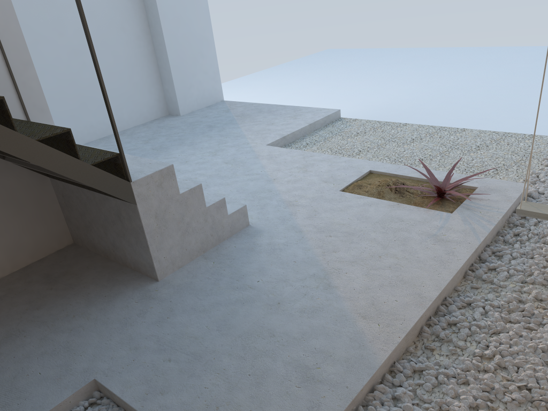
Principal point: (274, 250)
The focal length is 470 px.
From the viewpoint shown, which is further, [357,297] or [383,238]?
[383,238]

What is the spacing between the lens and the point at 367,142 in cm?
560

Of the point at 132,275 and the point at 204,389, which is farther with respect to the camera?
the point at 132,275

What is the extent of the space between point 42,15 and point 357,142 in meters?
4.17

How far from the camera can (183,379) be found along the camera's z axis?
241cm

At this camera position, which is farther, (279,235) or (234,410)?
(279,235)

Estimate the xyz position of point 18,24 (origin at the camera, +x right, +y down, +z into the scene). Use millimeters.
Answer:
(-1745, -1542, 3226)

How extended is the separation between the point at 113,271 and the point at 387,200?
2.24m

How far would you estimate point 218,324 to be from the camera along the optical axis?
109 inches

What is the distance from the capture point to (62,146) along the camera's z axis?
2682mm

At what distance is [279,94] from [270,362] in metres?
9.97

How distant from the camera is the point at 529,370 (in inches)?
90.8

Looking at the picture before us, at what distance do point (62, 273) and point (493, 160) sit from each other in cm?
408

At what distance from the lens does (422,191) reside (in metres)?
4.06

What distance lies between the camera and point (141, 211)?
299 cm

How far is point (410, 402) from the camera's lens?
87.5 inches

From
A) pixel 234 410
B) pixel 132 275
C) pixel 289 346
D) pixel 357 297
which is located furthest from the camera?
pixel 132 275

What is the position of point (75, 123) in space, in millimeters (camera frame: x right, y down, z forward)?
(-2716, -1733, 6456)

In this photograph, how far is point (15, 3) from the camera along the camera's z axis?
5.56 meters

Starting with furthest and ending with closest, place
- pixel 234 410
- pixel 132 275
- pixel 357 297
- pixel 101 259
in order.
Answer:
pixel 101 259, pixel 132 275, pixel 357 297, pixel 234 410

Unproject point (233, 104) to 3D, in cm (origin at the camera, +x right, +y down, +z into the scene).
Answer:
(-67, -238, 770)

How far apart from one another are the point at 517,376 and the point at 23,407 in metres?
2.43

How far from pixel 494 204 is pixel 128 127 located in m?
5.40
